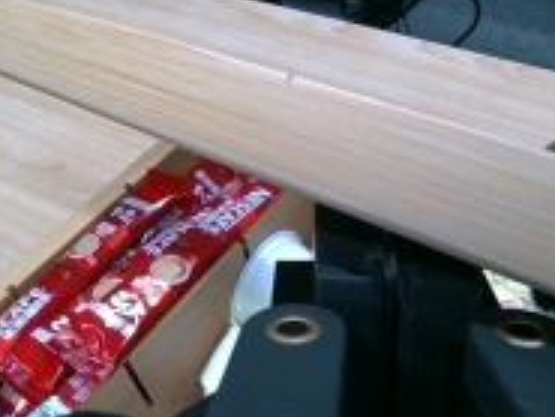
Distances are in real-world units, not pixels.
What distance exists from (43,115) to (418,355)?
46.5cm

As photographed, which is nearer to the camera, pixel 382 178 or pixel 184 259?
pixel 382 178

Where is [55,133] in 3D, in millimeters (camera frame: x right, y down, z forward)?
(-158, -54, 478)

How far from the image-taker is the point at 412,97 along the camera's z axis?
44.8 cm

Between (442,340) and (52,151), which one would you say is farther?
(52,151)

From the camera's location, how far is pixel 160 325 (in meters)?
0.254

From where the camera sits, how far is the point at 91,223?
0.299 meters

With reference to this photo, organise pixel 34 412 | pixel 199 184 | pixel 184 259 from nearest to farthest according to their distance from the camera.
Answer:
pixel 34 412 → pixel 184 259 → pixel 199 184

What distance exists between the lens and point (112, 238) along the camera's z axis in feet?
0.933

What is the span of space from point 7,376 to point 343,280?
20.0cm

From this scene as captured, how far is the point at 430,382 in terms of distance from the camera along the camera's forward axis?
0.079m

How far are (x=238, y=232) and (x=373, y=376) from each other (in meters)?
0.202

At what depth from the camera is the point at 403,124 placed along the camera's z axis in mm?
79

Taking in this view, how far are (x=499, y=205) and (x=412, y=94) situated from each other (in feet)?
1.286

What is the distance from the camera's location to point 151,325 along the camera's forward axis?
251mm

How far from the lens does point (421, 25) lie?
1685 millimetres

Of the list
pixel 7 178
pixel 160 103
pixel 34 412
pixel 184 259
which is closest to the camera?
pixel 160 103

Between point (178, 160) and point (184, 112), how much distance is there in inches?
9.36

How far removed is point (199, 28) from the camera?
55.5 cm

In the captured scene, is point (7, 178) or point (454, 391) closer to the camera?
point (454, 391)

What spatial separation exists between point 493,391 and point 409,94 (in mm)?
403

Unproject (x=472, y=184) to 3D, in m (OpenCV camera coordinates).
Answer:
(0.023, -0.003, 0.074)

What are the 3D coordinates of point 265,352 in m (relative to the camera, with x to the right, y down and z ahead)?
(-0.001, 0.015, 0.069)
